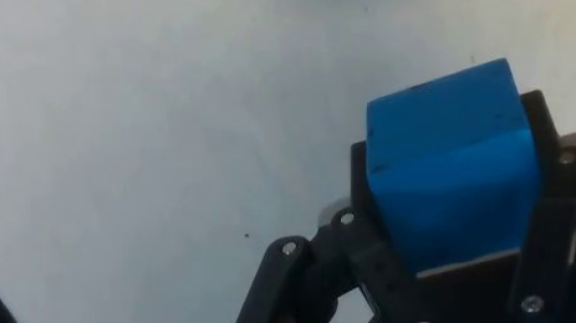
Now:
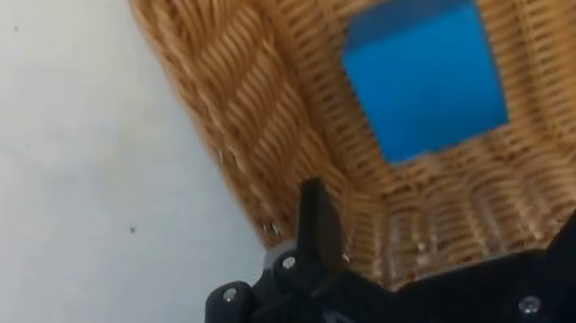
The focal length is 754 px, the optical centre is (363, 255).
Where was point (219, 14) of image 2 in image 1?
out of view
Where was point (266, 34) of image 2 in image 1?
out of view
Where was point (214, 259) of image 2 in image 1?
out of view
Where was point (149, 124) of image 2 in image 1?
out of view
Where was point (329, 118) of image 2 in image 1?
out of view
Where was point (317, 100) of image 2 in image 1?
out of view
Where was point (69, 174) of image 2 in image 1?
out of view
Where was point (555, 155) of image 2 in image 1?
out of view
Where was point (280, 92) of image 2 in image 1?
out of view
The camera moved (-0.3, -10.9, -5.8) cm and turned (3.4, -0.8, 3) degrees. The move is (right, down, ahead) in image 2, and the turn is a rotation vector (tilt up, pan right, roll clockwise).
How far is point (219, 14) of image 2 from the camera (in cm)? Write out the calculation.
Same point in image 1: out of view, so can't triangulate
Depth by eye ≈ 29.6 cm
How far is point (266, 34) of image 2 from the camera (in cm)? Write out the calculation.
Same point in image 1: out of view, so can't triangulate
Depth by eye ≈ 32.4 cm
